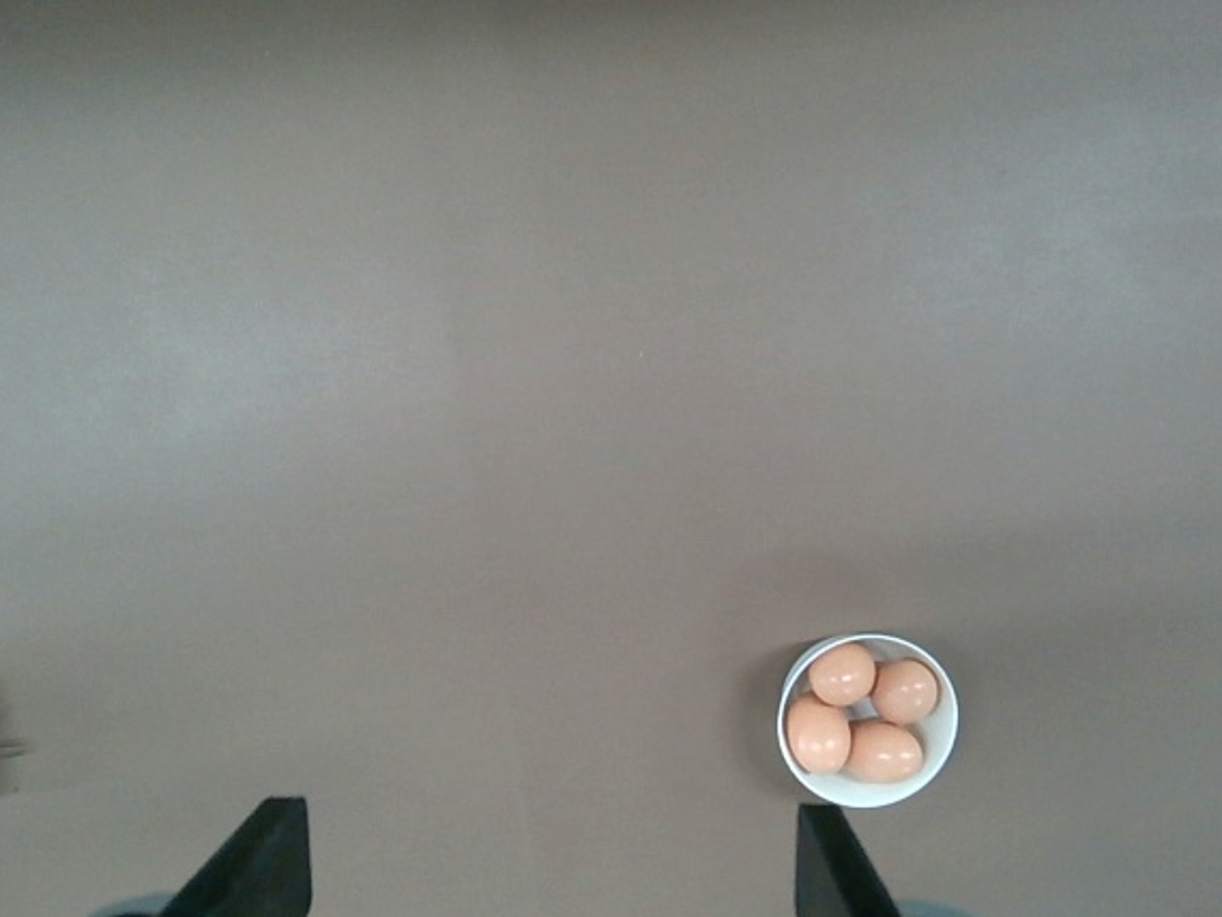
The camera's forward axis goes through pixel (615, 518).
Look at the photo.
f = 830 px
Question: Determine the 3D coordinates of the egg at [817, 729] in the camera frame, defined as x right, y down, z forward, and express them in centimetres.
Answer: (13.3, 13.8, 54.4)

